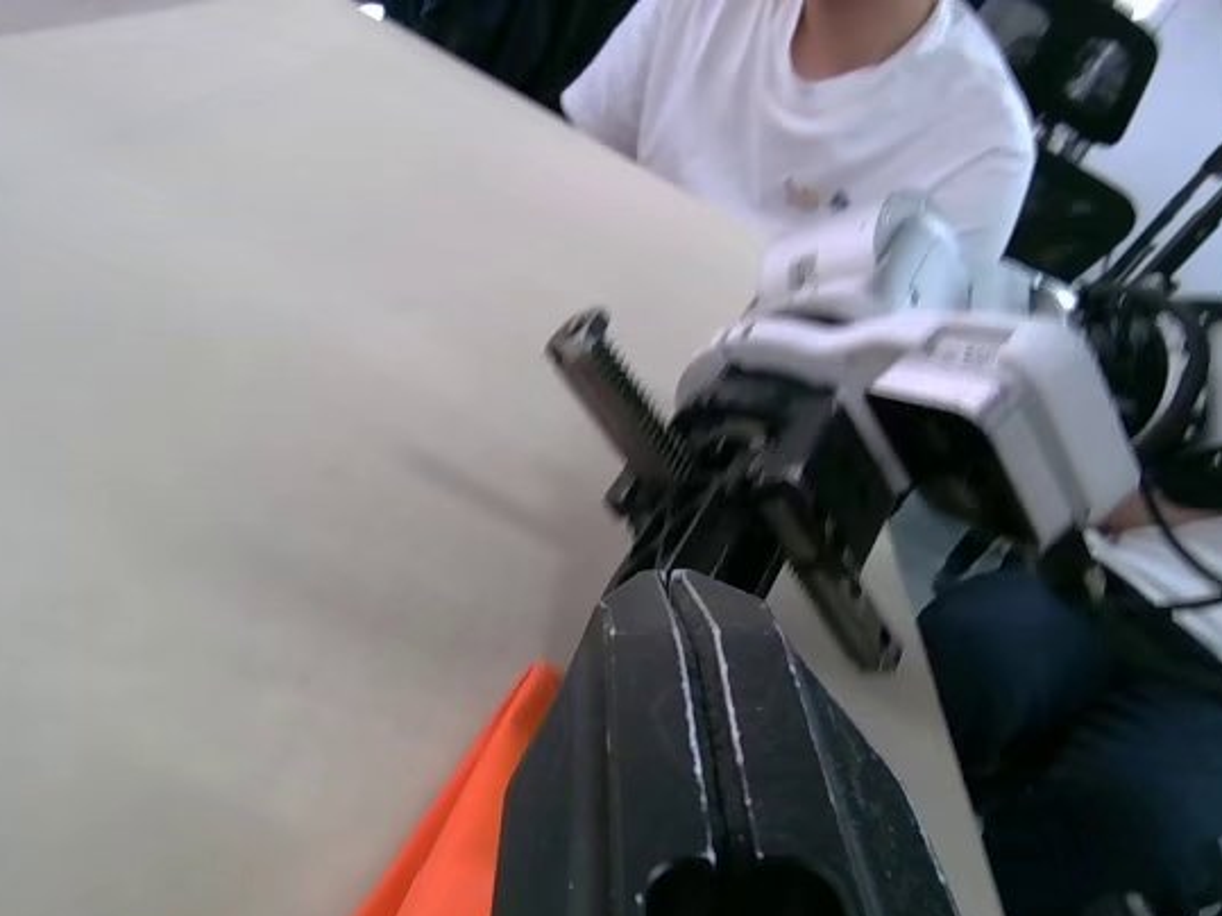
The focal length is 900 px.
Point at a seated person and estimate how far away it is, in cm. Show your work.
Pixel: (805, 112)
Edge pixels: (577, 80), (1034, 136)
Apparent size = sqrt((1034 - 577)^2 + (136 - 80)^2) = 460 px
Real size: about 46.0 cm
Depth = focal length * real size / apparent size = 900 * 46.0 / 460 = 90.0 cm
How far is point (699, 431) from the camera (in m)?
0.23
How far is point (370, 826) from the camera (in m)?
0.15
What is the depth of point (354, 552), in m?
0.20
